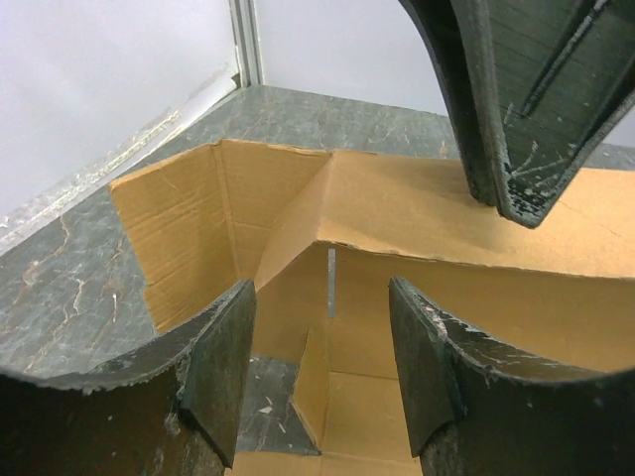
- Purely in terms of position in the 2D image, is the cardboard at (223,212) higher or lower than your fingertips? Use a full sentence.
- In the 2D image, the cardboard at (223,212) appears higher than the fingertips.
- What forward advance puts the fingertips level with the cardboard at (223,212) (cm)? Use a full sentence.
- Counting only the direction the gripper points, the cardboard at (223,212) is ahead of the jaw tips by 7.7 cm.
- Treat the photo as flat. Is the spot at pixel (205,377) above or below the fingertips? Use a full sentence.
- The spot at pixel (205,377) appears below the fingertips in the photo.
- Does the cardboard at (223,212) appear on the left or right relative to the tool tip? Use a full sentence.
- The cardboard at (223,212) lies to the gripper's left.
